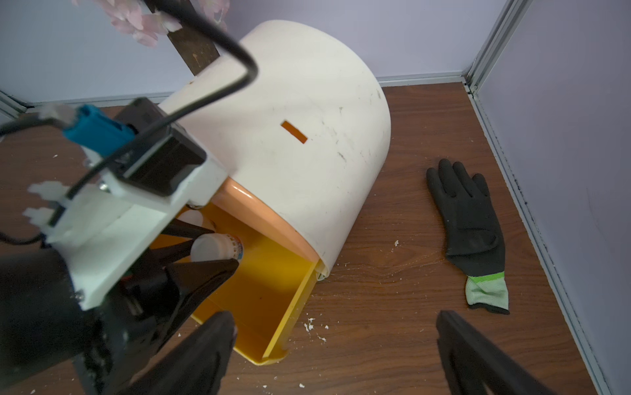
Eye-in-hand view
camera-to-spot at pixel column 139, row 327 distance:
11.8 centimetres.
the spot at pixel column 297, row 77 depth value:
19.5 centimetres.
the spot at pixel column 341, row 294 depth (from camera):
35.2 centimetres.
